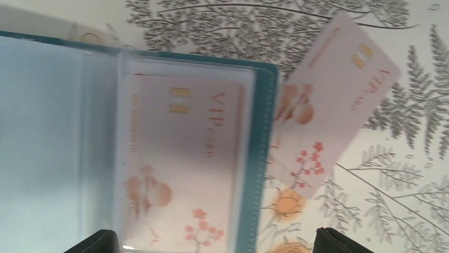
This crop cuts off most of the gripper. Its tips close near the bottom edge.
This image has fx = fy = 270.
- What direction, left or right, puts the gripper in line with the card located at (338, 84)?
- Right
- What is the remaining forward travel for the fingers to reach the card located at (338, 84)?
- 8.0 cm
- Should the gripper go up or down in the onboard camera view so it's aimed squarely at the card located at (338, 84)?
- Up
